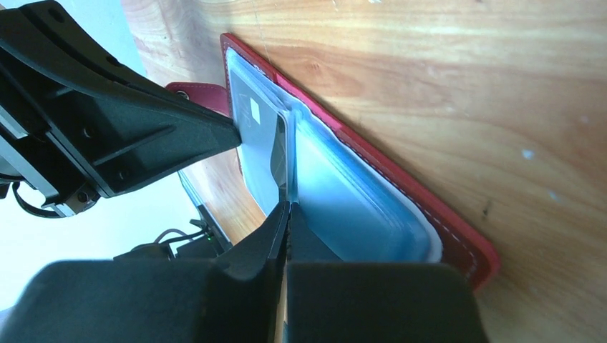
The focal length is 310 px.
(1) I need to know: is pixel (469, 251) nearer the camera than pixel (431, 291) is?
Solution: no
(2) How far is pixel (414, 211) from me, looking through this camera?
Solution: It's 8.5 cm away.
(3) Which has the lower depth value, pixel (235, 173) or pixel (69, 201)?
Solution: Pixel (69, 201) is the nearer one.
